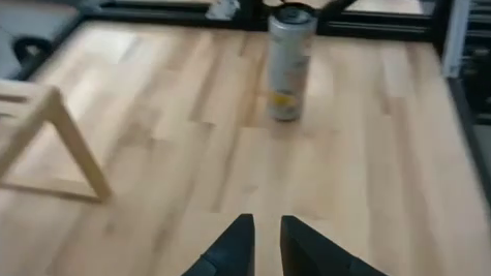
Input: Quick one: is the silver Diet Coke can under 7 cm wide?
Output: Yes.
Input: Looking at this picture, how long is the silver Diet Coke can?
Output: 15.9 cm.
